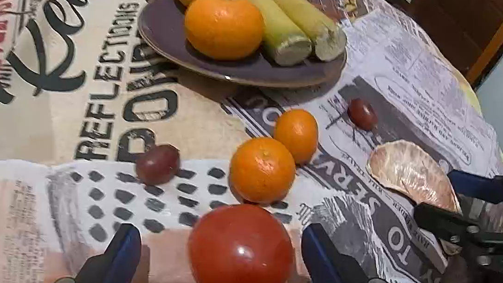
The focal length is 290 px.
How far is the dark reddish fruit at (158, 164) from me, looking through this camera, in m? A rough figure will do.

Roughly 0.16 metres.

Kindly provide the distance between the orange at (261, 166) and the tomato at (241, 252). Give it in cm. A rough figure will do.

Roughly 5 centimetres.

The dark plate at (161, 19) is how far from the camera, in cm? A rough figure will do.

Roughly 24 centimetres.

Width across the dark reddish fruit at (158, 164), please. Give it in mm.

Roughly 26 millimetres.

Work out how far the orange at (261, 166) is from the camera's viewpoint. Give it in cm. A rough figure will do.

Roughly 15 centimetres.

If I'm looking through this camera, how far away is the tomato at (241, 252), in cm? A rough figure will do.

Roughly 11 centimetres.

